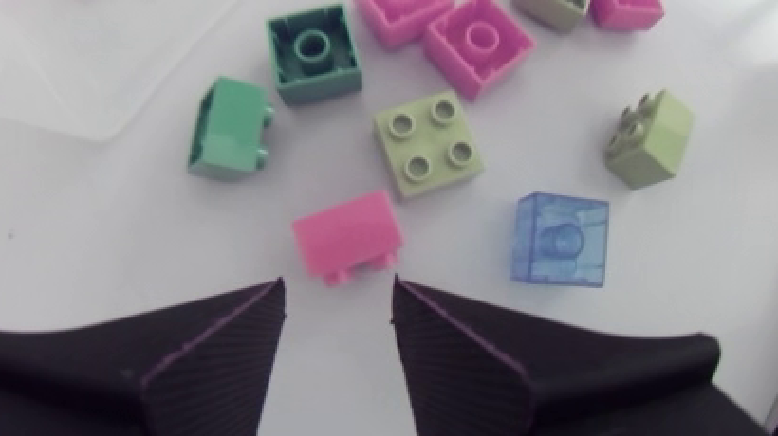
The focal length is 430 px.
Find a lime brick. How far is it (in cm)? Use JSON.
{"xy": [431, 145], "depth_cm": 14.7}
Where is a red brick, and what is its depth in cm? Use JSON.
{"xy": [350, 234], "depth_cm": 13.1}
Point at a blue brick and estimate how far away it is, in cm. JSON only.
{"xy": [562, 237], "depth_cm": 13.4}
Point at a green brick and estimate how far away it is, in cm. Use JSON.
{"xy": [238, 127], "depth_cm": 14.2}
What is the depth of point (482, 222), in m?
0.158
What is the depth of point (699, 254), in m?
0.145
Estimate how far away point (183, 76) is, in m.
0.181
